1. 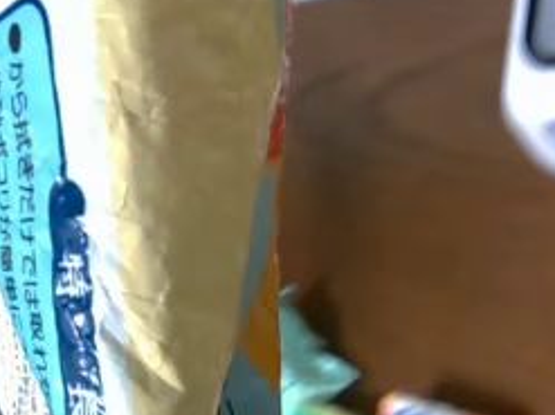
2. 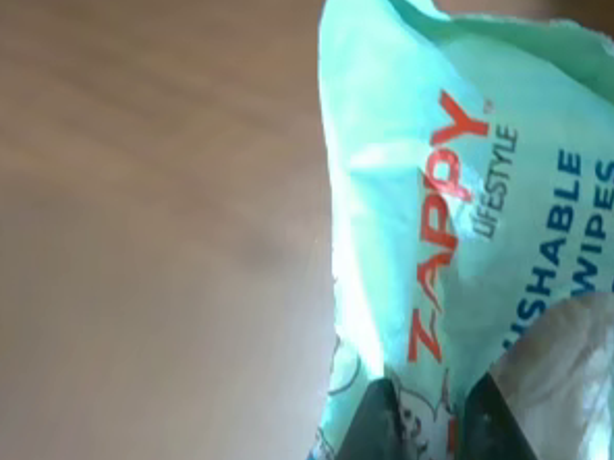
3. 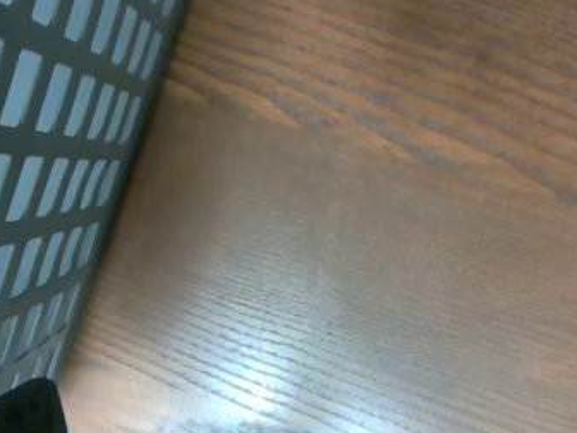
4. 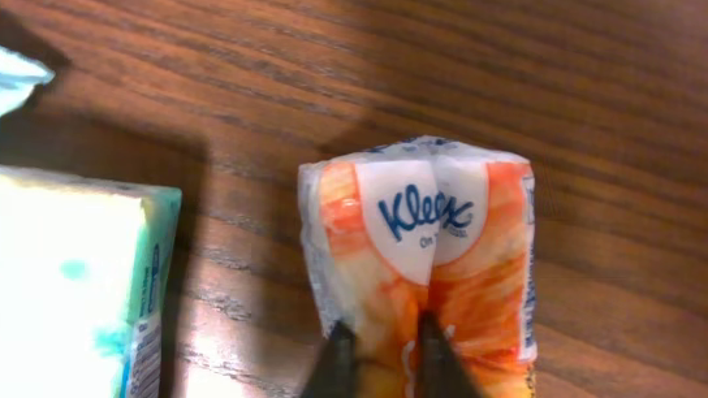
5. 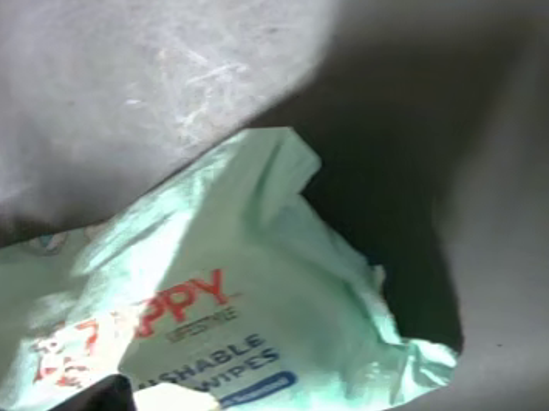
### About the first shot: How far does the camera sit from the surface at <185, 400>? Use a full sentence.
The surface at <185, 400> is at a depth of 6.2 cm.

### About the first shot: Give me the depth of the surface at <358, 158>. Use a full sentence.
The surface at <358, 158> sits 49.4 cm from the camera.

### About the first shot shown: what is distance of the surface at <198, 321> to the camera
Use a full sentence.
Seen from the camera, the surface at <198, 321> lies at a depth of 6.2 cm.

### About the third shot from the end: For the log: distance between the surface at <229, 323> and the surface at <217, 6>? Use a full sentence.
The surface at <217, 6> lies at a distance from the surface at <229, 323> of about 20.0 cm.

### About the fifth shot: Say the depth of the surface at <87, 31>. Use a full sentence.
The camera sees the surface at <87, 31> at a depth of 10.9 cm.

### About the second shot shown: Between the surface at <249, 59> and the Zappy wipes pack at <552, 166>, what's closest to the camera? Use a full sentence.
When the surface at <249, 59> and the Zappy wipes pack at <552, 166> are compared by distance to the camera, the closer is the Zappy wipes pack at <552, 166>.

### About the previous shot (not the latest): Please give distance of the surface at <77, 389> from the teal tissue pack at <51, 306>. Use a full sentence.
Taking depth into account, the surface at <77, 389> and the teal tissue pack at <51, 306> are 1.6 cm apart.

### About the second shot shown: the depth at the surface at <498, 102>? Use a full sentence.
The distance between the lens and the surface at <498, 102> is 8.4 cm.

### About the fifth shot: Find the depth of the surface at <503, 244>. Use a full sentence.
The camera depth at the surface at <503, 244> is 10.2 cm.

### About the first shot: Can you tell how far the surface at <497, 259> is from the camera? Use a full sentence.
Seen from the camera, the surface at <497, 259> lies at a depth of 38.7 cm.

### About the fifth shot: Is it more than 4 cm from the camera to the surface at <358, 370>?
yes

